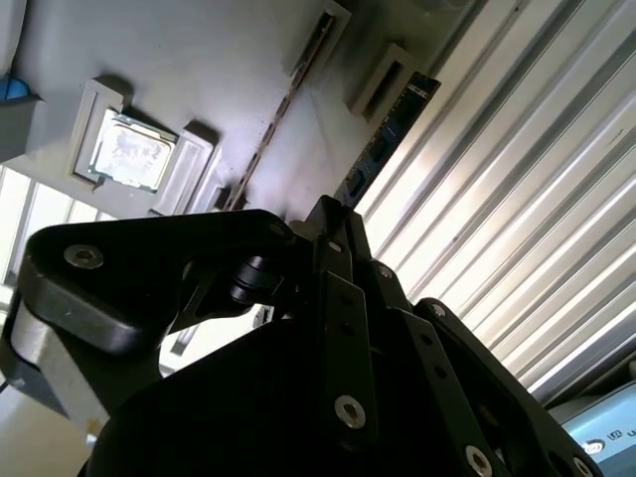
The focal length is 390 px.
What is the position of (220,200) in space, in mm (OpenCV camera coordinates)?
(-55, -21, 222)

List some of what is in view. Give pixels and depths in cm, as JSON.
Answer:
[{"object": "ram", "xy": [390, 126], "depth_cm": 15.0}]

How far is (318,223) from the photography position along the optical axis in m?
0.14

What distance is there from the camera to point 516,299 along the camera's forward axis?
268mm

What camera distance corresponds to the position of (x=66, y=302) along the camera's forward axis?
0.218 ft

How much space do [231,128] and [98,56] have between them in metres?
0.07

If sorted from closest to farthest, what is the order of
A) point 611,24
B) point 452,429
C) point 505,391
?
point 452,429 < point 505,391 < point 611,24

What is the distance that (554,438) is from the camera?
3.22 inches

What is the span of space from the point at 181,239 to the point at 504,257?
222 mm

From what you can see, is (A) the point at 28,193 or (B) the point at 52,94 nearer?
(B) the point at 52,94

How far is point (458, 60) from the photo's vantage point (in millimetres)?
196

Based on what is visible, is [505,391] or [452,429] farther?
[505,391]

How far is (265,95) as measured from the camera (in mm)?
197

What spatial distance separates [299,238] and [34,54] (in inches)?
6.74

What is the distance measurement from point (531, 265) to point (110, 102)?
26.2 cm

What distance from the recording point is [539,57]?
19.5 cm

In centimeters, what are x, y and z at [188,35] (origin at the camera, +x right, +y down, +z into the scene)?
(-6.1, -9.6, 18.4)

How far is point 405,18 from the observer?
183 mm
